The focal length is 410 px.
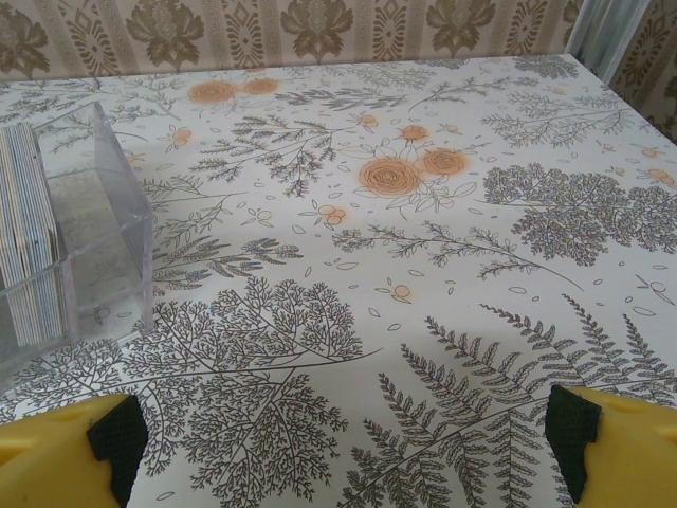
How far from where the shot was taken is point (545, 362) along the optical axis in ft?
0.600

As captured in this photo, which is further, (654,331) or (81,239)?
(81,239)

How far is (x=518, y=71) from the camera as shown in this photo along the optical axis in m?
0.372

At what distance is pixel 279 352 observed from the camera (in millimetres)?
186

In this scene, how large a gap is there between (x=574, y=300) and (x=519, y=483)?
0.097m

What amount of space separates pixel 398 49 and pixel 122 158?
332 millimetres

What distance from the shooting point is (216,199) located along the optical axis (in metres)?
0.255

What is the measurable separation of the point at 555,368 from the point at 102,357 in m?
0.202

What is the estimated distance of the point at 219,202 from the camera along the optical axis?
0.253 metres

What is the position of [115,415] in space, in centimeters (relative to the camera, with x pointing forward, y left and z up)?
(8.2, 4.5, -3.3)

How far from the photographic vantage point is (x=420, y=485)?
0.492 feet

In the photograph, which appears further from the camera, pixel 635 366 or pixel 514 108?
pixel 514 108

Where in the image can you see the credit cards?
(25, 235)

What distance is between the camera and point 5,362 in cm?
16.3

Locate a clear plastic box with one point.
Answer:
[101, 228]

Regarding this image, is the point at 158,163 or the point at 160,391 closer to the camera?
the point at 160,391

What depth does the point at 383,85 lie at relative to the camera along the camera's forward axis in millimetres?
354

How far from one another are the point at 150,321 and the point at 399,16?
0.362 meters

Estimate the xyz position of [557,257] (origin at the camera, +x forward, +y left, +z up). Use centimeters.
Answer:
(22.4, -11.8, -0.2)
